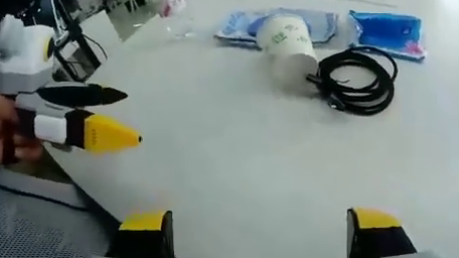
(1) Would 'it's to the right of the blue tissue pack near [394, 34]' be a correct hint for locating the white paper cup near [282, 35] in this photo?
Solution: no
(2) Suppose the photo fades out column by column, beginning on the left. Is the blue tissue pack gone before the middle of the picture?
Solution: no
